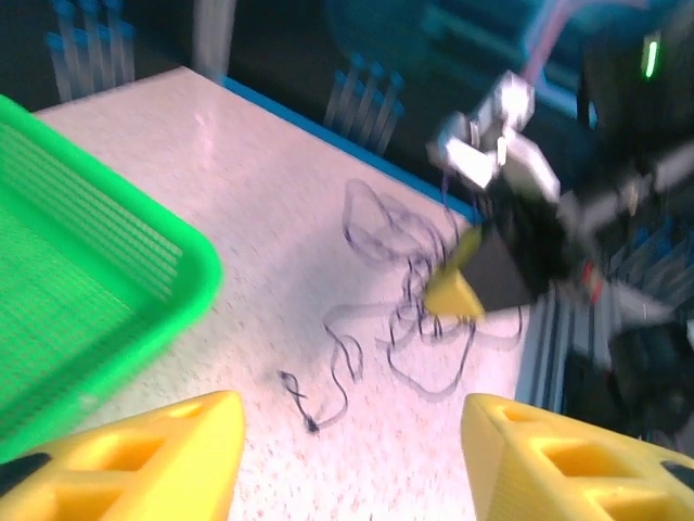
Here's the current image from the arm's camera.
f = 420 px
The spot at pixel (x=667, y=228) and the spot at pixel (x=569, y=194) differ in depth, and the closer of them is the spot at pixel (x=569, y=194).
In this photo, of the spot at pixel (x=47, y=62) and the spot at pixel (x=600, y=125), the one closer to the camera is the spot at pixel (x=600, y=125).
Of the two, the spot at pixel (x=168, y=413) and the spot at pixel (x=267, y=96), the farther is the spot at pixel (x=267, y=96).
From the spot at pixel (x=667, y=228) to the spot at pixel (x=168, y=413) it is 72.4 cm.
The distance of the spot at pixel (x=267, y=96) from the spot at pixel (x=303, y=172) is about 24.4 cm.
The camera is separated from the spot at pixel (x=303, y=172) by 64.3 cm.
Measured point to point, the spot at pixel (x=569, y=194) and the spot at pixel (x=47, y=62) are 63.2 cm apart.
